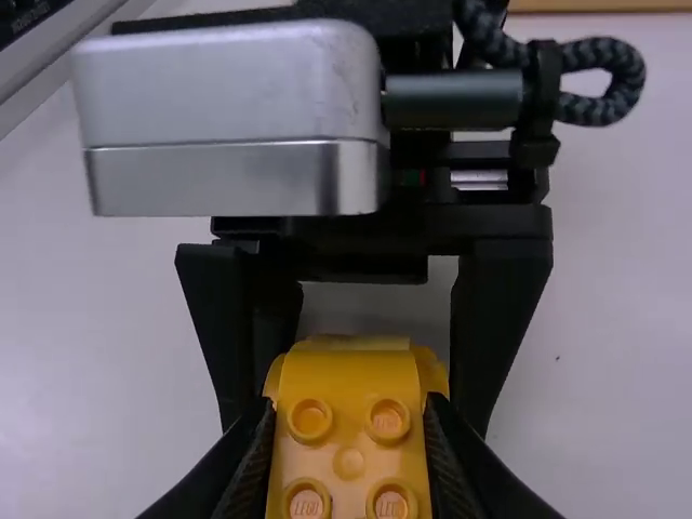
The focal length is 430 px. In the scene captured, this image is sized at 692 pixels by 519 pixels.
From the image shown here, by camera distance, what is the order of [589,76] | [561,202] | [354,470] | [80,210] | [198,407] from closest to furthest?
[354,470]
[198,407]
[561,202]
[80,210]
[589,76]

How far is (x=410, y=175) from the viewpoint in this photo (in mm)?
110

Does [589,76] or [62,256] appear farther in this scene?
[589,76]

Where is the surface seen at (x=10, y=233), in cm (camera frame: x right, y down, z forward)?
(-18.3, -1.7, 22.7)

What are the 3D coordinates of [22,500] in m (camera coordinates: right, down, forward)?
(-0.110, 0.080, 0.142)

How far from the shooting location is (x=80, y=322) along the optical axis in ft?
0.609

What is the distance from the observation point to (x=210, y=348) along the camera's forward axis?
12.1 centimetres

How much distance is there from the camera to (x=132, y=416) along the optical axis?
0.513 ft

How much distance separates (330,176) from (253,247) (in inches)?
2.30

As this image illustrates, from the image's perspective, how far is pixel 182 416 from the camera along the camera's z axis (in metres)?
0.154

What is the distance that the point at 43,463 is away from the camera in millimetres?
149

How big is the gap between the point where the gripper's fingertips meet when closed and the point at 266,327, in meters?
0.042

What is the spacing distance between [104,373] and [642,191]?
252mm

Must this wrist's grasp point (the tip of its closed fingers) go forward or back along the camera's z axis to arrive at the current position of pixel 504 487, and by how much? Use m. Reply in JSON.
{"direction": "back", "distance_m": 0.037}

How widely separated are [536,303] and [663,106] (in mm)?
214

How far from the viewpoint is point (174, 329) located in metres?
0.179

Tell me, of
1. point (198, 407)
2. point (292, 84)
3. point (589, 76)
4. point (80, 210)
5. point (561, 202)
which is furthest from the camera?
point (589, 76)

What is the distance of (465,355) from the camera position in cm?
10.8

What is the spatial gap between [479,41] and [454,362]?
7.5 cm

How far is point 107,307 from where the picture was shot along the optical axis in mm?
189

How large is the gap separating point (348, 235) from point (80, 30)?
36.6cm

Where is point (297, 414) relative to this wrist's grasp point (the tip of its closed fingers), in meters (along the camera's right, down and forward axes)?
(-0.011, -0.003, -0.006)

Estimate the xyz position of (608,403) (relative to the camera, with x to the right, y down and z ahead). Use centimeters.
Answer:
(8.8, 4.7, 14.2)

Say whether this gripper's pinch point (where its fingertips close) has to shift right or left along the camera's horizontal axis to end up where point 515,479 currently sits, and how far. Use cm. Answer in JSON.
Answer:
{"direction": "right", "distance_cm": 2.3}

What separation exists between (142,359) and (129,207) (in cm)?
12.3

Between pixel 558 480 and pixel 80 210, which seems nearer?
pixel 558 480

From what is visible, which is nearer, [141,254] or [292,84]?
[292,84]
